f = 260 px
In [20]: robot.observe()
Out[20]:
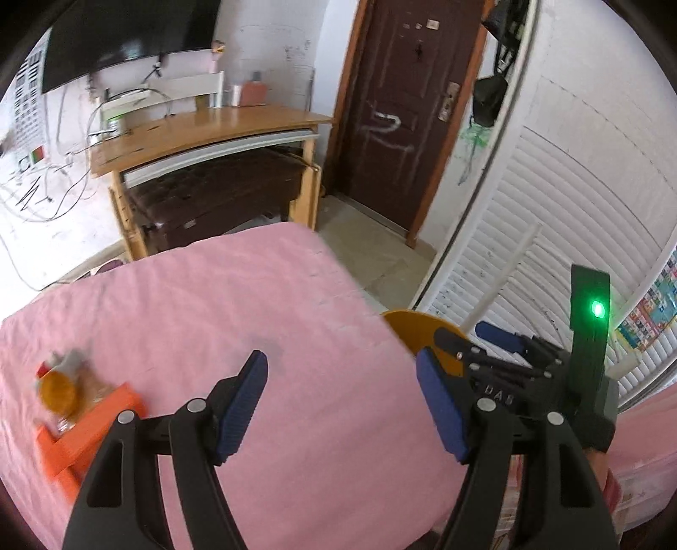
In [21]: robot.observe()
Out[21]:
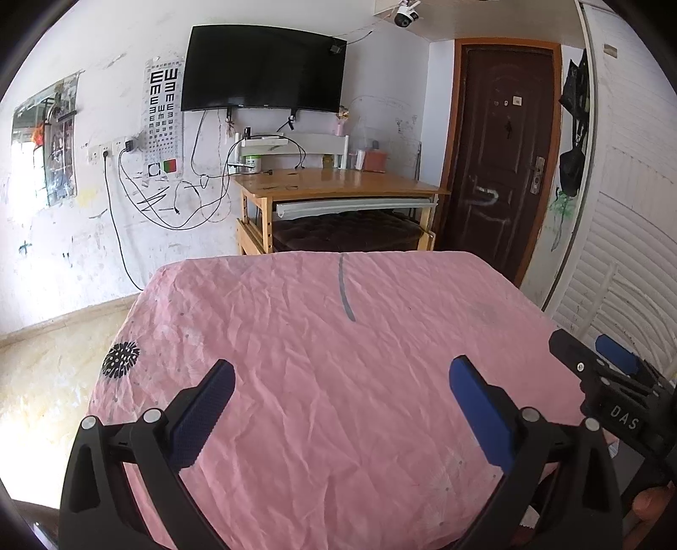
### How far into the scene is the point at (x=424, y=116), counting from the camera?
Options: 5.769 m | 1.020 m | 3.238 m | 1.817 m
1.817 m

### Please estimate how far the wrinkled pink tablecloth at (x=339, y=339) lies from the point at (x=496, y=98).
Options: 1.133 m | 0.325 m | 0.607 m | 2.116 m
2.116 m

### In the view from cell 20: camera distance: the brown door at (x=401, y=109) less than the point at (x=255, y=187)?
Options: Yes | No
No

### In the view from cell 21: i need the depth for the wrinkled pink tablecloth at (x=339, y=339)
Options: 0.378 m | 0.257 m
0.257 m

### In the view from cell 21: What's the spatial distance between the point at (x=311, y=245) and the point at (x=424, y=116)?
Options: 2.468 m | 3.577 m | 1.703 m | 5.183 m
1.703 m

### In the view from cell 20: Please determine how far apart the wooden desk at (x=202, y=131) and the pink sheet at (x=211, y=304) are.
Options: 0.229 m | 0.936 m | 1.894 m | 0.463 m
0.936 m

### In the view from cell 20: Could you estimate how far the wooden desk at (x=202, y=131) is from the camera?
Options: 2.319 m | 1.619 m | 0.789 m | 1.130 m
0.789 m

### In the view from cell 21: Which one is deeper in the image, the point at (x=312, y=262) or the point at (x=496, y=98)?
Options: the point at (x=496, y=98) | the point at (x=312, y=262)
the point at (x=496, y=98)

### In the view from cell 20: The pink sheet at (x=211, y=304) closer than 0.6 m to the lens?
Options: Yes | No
Yes

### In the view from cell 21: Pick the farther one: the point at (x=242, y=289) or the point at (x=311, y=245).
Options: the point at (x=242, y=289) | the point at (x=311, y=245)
the point at (x=311, y=245)

